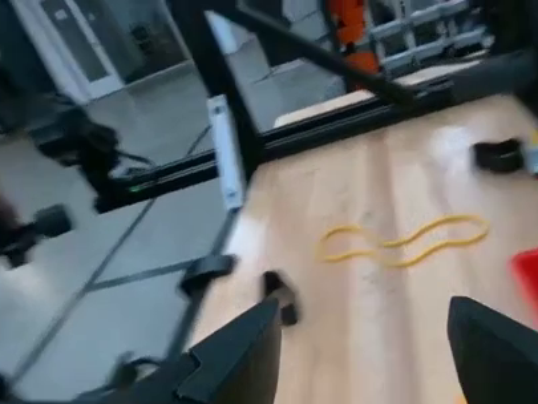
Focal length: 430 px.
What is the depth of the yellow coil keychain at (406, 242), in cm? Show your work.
Actual span ≈ 14.6 cm
Edges: (317, 251), (485, 236)
Span in the image = sqrt((485 - 317)^2 + (251 - 236)^2) = 169 px
Depth = focal length * actual span / span in the image = 430 * 14.6 / 169 = 37.1 cm
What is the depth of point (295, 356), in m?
0.306
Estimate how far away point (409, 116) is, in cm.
56.3
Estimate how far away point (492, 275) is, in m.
0.304
